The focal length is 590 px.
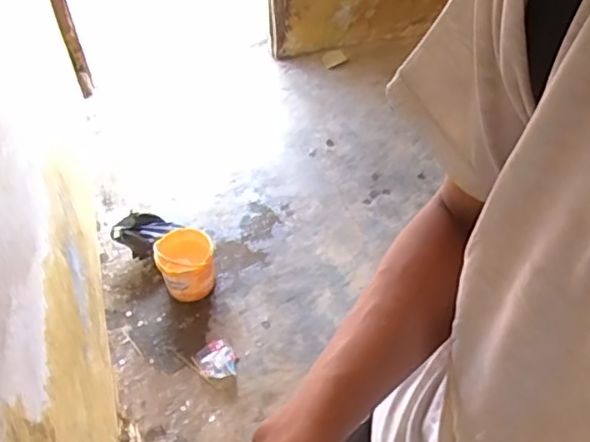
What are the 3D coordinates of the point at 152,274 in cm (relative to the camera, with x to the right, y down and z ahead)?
(-40.3, 15.0, 169.1)

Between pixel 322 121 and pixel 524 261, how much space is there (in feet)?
6.107

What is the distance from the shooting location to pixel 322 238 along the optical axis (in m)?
1.796

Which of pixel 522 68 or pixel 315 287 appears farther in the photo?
pixel 315 287

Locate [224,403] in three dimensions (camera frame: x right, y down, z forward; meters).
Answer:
(-0.171, 0.444, 1.465)

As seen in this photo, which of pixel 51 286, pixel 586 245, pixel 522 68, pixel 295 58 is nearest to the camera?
pixel 586 245

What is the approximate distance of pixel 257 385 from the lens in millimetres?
1498

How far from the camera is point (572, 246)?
0.864ft

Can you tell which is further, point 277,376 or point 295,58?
point 295,58

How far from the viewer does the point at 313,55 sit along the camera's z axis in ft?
7.778

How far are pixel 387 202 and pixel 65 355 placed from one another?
1.120 m

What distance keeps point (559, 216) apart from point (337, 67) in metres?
2.261

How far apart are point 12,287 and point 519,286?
2.605 feet

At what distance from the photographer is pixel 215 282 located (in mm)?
1677

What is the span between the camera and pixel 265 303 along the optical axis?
166.1 cm

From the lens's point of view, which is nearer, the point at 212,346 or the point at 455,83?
the point at 455,83

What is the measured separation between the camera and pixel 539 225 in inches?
11.15

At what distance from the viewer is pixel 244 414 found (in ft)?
4.780

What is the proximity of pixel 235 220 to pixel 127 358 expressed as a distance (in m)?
0.522

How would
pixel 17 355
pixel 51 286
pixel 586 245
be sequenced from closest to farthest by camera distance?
pixel 586 245 → pixel 17 355 → pixel 51 286

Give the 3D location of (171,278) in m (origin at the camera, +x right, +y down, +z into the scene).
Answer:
(-0.326, 0.150, 1.570)

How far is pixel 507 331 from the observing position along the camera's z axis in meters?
0.315

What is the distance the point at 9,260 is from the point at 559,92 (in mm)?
856
